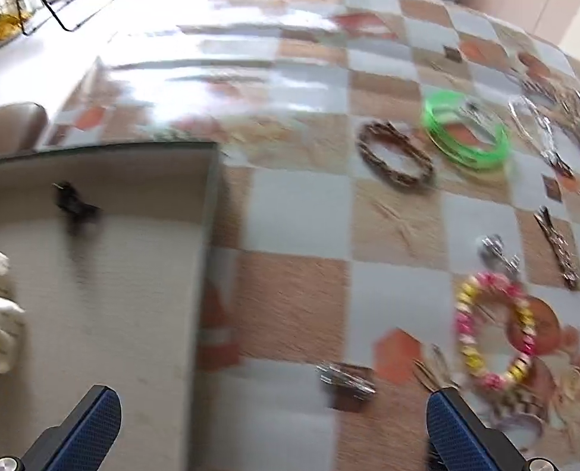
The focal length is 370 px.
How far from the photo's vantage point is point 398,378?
0.617ft

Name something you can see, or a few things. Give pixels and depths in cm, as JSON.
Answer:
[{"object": "tray", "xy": [203, 258], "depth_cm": 18.1}]

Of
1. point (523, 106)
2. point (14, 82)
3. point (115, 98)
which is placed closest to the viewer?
point (115, 98)

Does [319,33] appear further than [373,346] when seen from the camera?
Yes

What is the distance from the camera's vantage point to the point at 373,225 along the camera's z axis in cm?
23.4

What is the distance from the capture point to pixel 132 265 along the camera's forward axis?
8.22 inches

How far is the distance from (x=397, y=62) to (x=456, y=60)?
0.253 ft

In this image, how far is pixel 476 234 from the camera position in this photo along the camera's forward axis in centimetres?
23.6

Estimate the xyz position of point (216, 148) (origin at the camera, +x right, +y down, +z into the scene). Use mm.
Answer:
(-44, -54, 217)

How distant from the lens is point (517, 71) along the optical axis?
34.2 cm

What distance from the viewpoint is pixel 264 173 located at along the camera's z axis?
0.25 metres

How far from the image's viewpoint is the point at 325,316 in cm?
20.4

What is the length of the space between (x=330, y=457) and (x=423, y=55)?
1.209 ft

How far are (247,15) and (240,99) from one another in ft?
0.48

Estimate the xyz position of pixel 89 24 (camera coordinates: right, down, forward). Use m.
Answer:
(-0.961, -1.092, 1.411)

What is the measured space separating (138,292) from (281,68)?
0.752 ft

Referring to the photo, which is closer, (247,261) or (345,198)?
(247,261)

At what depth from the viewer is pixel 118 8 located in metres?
1.47
